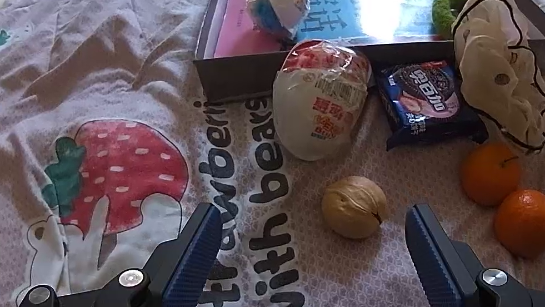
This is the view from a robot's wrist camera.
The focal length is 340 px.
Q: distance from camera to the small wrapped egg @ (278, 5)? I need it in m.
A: Approx. 0.251 metres.
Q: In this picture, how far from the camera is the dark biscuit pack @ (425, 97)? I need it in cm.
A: Approx. 20.8 centimetres.
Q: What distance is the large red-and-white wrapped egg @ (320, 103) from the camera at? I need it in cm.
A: Approx. 17.9 centimetres.
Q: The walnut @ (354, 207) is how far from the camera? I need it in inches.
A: Approx. 6.5 inches.
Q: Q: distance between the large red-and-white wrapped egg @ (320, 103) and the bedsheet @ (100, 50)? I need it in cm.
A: Approx. 23.9 centimetres.
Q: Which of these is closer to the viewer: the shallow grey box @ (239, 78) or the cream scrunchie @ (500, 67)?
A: The cream scrunchie.
